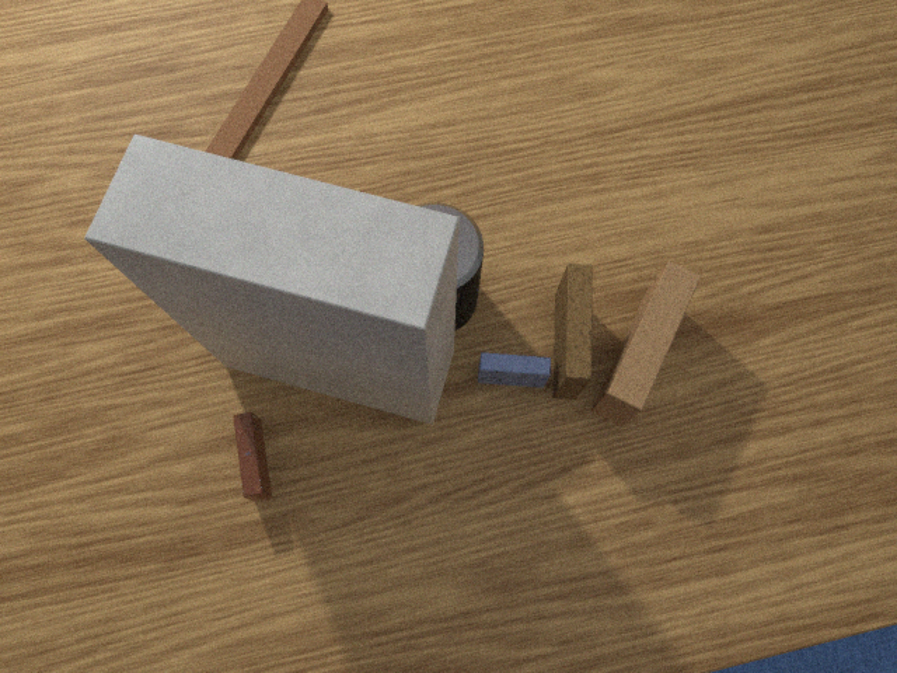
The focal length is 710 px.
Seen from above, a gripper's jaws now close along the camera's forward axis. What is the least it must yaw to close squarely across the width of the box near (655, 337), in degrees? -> 63
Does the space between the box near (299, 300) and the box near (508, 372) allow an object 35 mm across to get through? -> No.
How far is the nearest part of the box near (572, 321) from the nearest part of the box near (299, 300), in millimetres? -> 86
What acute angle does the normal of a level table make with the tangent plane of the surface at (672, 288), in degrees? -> 90
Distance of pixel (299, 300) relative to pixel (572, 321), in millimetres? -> 251
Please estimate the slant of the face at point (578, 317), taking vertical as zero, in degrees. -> 90
